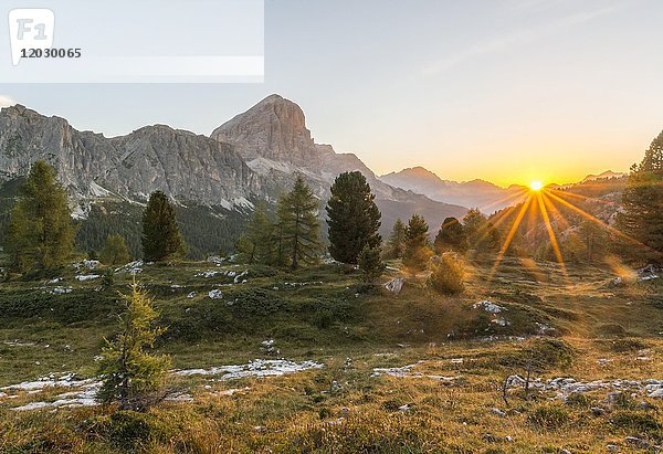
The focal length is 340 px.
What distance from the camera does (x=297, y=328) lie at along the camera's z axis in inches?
1083

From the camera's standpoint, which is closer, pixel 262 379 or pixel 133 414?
pixel 133 414

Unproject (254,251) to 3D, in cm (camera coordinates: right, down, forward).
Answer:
(-1326, 420, 5928)

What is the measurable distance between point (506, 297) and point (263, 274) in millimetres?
26612

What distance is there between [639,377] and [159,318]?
2968 cm

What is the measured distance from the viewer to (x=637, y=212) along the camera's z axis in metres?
44.6

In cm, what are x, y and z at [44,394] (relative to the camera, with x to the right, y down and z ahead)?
(-1191, 697, 1426)

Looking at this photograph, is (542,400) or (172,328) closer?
(542,400)

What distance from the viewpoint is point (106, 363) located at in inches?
423

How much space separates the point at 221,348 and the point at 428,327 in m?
15.8

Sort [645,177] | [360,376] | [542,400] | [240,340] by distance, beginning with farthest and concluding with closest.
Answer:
[645,177] > [240,340] > [360,376] > [542,400]

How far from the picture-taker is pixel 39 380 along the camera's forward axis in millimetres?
17469

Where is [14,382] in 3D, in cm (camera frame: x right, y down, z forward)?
(-1575, 775, 1708)

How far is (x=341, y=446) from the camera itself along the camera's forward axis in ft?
25.6

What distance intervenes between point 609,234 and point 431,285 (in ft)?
148

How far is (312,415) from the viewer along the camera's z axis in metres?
11.0

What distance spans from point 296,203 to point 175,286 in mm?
17915

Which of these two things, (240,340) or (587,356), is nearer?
(587,356)

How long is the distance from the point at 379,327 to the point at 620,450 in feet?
68.2

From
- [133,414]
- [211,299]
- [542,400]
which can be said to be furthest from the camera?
[211,299]

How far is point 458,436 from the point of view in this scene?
8414mm

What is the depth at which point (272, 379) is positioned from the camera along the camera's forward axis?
54.3 ft

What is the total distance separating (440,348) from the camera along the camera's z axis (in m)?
23.5
